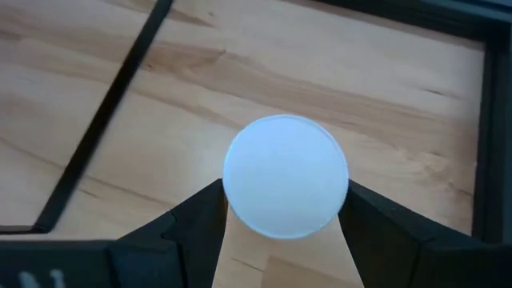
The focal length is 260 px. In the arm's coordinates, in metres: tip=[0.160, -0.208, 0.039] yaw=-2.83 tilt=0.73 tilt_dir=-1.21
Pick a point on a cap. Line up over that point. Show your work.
Cap: pixel (239, 199)
Going straight down, the gripper lands at: (284, 189)
Offset right in the picture ≈ -0.016 m
Offset up in the picture ≈ -0.007 m
Picture right, in the arm's axes = (cos(yaw), sin(yaw)) = (cos(-2.83), sin(-2.83)) = (-0.952, -0.307)
Picture up, in the arm's axes = (-sin(yaw), cos(yaw)) = (0.307, -0.952)
Move = offset right · picture right + offset up · picture up = -0.016 · (-0.952, -0.307) + (-0.007) · (0.307, -0.952) = (0.013, 0.012) m
Target = tip + move = (0.160, -0.208) + (0.013, 0.012) = (0.173, -0.196) m
Length of the move = √(0.013² + 0.012²) = 0.018 m
Lined up to begin with (within 0.02 m)? 0.018 < 0.02, so yes
